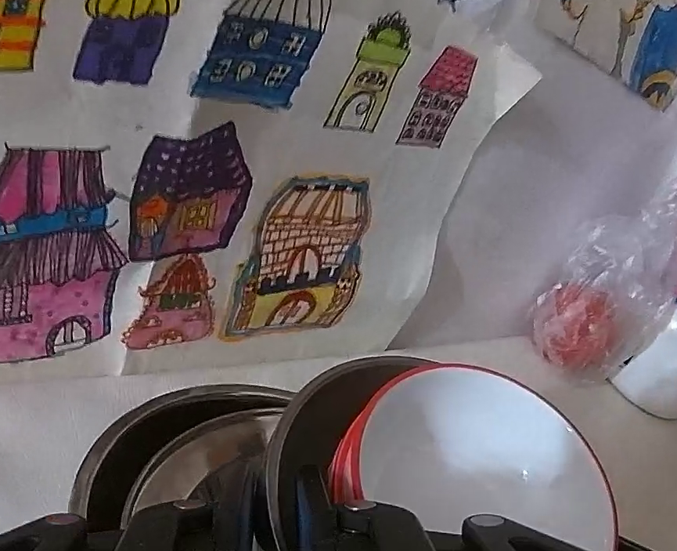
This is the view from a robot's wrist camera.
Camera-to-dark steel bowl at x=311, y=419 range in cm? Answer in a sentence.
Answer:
The distance from the camera to the dark steel bowl at x=311, y=419 is 15.8 centimeters.
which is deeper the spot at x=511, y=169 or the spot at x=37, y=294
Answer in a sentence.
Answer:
Of the spot at x=511, y=169 and the spot at x=37, y=294, the more remote from the camera is the spot at x=511, y=169.
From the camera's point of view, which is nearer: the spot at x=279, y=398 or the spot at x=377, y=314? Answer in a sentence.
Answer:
Between the spot at x=279, y=398 and the spot at x=377, y=314, the lens is nearest to the spot at x=279, y=398.
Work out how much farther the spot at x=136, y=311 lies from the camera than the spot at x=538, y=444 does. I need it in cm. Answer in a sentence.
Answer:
The depth of the spot at x=136, y=311 exceeds that of the spot at x=538, y=444 by 9.6 centimeters.
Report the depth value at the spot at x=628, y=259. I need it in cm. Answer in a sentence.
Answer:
In this image, the depth of the spot at x=628, y=259 is roughly 41.4 centimeters.
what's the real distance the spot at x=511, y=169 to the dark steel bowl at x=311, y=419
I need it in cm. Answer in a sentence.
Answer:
The estimated distance from the dark steel bowl at x=311, y=419 to the spot at x=511, y=169 is 29.1 centimeters.
